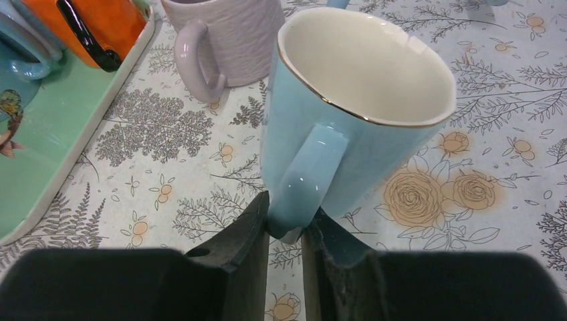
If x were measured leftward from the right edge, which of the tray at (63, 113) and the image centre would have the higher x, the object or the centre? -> the object
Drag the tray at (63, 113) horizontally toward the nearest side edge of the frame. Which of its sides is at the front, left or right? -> left
